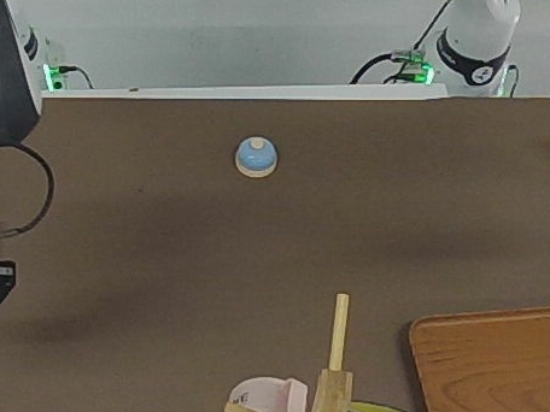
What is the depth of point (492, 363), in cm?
95.8
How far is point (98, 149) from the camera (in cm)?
117.4
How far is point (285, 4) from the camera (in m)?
1.845
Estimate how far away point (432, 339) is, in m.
0.974
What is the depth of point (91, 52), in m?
1.938
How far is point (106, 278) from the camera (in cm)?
103.7
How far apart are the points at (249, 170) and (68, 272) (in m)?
0.316
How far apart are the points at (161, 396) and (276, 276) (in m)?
0.237
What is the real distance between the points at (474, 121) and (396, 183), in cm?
19.3
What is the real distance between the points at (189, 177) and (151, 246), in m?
0.137
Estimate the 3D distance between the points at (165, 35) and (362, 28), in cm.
50.8
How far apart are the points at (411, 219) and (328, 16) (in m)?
0.934
